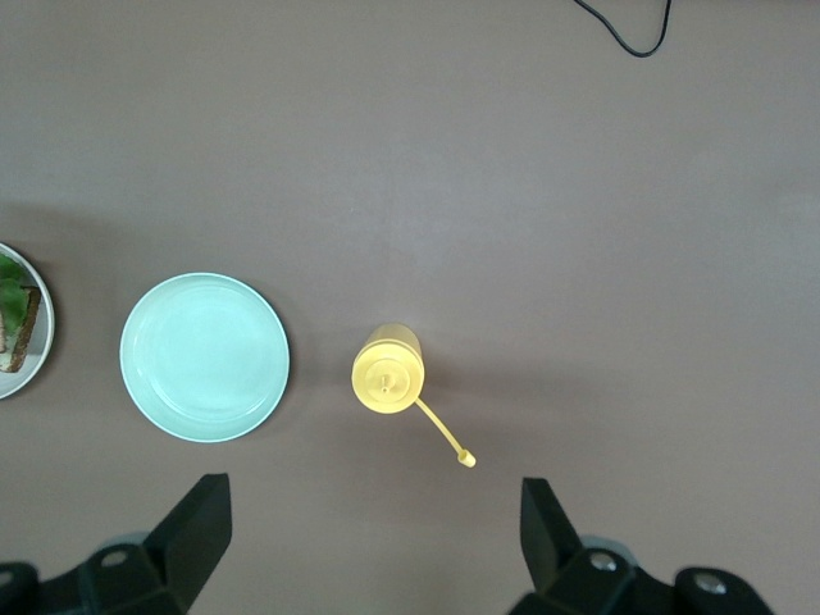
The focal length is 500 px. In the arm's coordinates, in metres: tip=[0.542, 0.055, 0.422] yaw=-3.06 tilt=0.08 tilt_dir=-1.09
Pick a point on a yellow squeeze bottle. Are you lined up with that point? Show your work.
Yellow squeeze bottle: at (388, 368)
Going straight down, the gripper lands at: (406, 366)
Offset right in the image ≈ -0.016 m
Offset up in the image ≈ -0.001 m
Image right, in the arm's axes = (cos(yaw), sin(yaw)) = (cos(-3.06), sin(-3.06)) = (-0.997, -0.082)
Image up, in the arm's axes = (-sin(yaw), cos(yaw)) = (0.082, -0.997)
Move = offset right × image right + offset up × image up = -0.016 × (-0.997, -0.082) + (-0.001) × (0.082, -0.997) = (0.016, 0.002) m
Goal = tip + move = (0.542, 0.055) + (0.016, 0.002) = (0.558, 0.057) m
Length of the move = √(0.016² + 0.002²) = 0.016 m
Lined up (within 0.02 m)? 0.016 < 0.02, so yes
